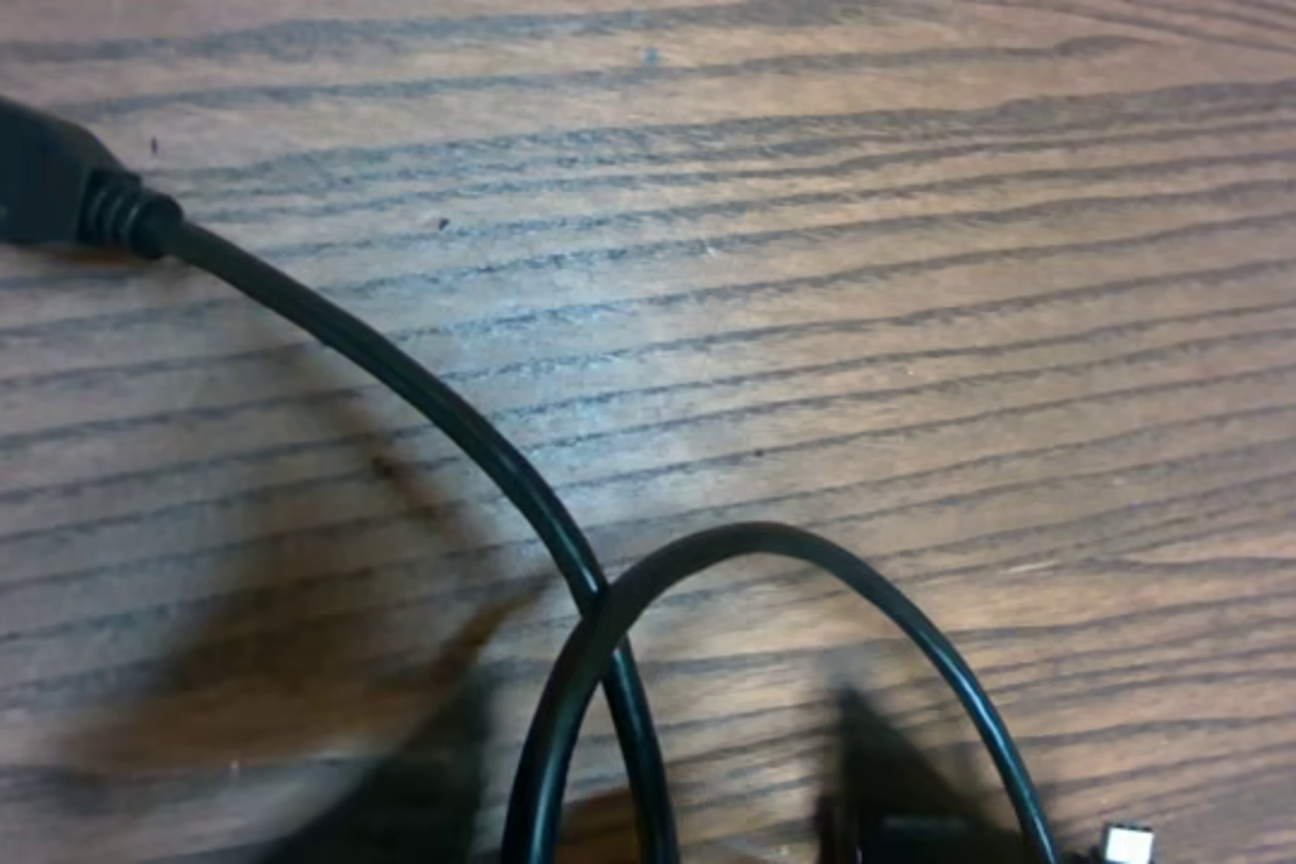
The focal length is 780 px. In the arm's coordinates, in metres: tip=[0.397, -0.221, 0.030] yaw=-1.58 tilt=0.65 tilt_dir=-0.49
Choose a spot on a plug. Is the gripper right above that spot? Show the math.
Plug: pixel (10, 171)
Spot straight below the gripper: (649, 699)
Offset right in the picture ≈ -0.081 m
Offset up in the picture ≈ 0.066 m
Picture right, in the arm's axes = (cos(yaw), sin(yaw)) = (cos(-1.58), sin(-1.58)) = (-0.009, -1.000)
Picture up, in the arm's axes = (-sin(yaw), cos(yaw)) = (1.000, -0.009)
Move = offset right × picture right + offset up × picture up = -0.081 × (-0.009, -1.000) + 0.066 × (1.000, -0.009) = (0.067, 0.080) m
Target = tip + move = (0.397, -0.221) + (0.067, 0.080) = (0.464, -0.141) m
Length of the move = √(0.067² + 0.080²) = 0.104 m
Lined up (within 0.02 m)? 0.104 ≥ 0.02, so no
